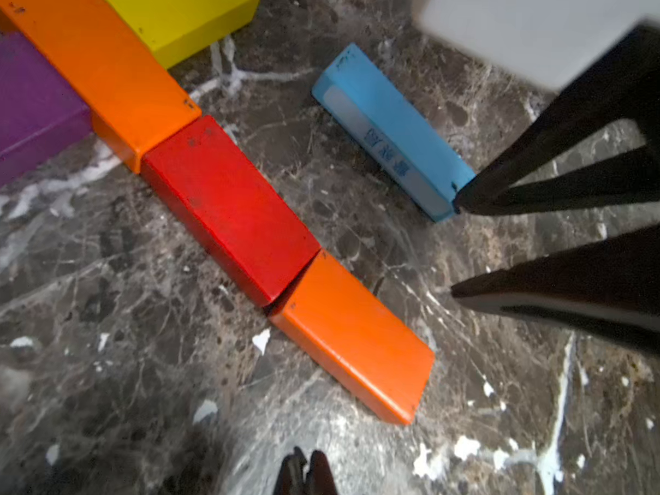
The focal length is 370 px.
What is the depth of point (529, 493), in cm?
16.3
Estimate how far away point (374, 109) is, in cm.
16.7
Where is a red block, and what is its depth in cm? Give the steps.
Pixel: (206, 180)
Edge pixels: (169, 138), (292, 280)
Span in pixels = √((292 - 169)² + (280 - 138)²) = 188 px
Actual span ≈ 6.0 cm
Distance from the camera = focal length × actual span / span in pixels = 370 × 6.0 / 188 = 11.8 cm
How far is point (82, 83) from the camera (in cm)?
11.4
